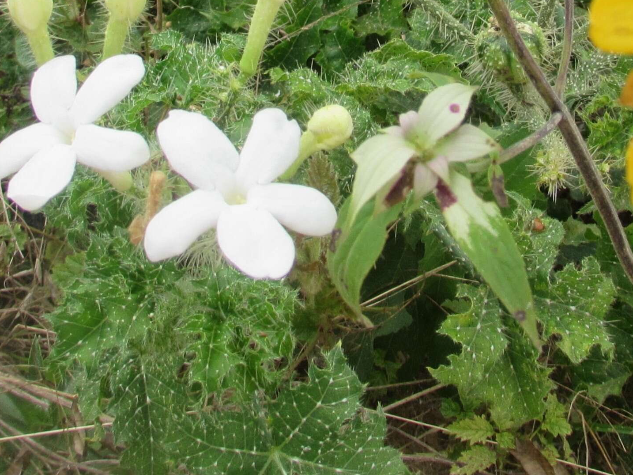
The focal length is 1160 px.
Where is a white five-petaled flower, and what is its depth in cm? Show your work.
Pixel: (237, 193)
Edge pixels: (156, 132), (325, 234)
Size in the image = √((325 − 156)² + (234 − 132)²) = 197 px
Actual size ≈ 4.0 cm
Depth = focal length × actual size / size in the image = 1160 × 4.0 / 197 = 23.6 cm
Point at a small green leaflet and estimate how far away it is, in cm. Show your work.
Pixel: (488, 248)
Edge pixels: (450, 172), (539, 346)
Size in the image = √((539 − 450)² + (346 − 172)²) = 195 px
Actual size ≈ 3.6 cm
Depth = focal length × actual size / size in the image = 1160 × 3.6 / 195 = 21.4 cm
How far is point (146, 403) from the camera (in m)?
0.293
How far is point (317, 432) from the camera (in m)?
0.289
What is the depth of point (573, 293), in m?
0.310
